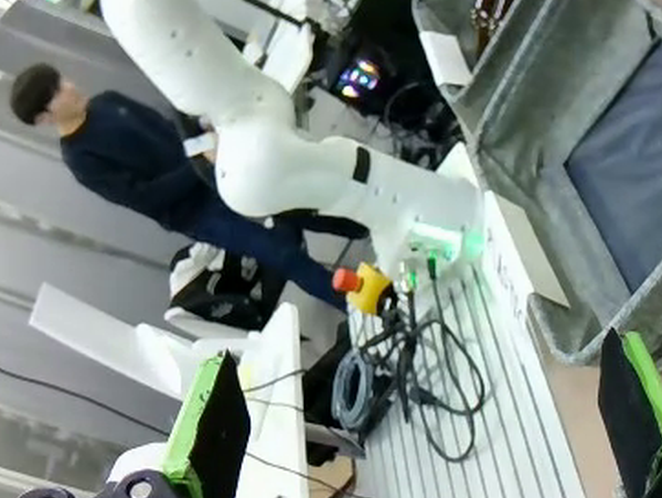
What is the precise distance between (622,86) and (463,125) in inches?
9.25

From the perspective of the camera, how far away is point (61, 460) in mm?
3105

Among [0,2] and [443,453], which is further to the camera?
[0,2]

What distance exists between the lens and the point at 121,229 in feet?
13.881

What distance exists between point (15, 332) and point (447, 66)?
3181 millimetres

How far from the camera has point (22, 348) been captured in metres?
3.255

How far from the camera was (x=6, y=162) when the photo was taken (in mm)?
3847

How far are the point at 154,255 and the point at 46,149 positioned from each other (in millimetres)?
1013

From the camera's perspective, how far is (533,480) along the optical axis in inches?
28.63

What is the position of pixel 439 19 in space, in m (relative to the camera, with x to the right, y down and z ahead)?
(0.145, -0.312, 0.861)

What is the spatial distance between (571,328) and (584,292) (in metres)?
0.064

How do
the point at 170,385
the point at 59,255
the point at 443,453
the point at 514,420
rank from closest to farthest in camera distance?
1. the point at 514,420
2. the point at 443,453
3. the point at 170,385
4. the point at 59,255

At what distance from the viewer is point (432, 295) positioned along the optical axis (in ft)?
3.365

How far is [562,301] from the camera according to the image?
19.69 inches

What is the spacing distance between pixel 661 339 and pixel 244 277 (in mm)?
2750

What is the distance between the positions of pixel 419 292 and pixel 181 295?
2.174 meters

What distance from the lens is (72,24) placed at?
15.919 feet

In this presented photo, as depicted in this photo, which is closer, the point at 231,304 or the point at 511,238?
the point at 511,238

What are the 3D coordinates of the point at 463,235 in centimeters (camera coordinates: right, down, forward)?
(20.0, -2.0, 99.6)

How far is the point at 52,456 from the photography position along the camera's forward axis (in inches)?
121.49

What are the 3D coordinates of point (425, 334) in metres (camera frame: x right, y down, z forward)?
(0.146, 0.134, 1.034)

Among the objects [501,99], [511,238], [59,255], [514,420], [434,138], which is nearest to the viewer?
[511,238]

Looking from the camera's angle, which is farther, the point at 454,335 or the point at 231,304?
the point at 231,304
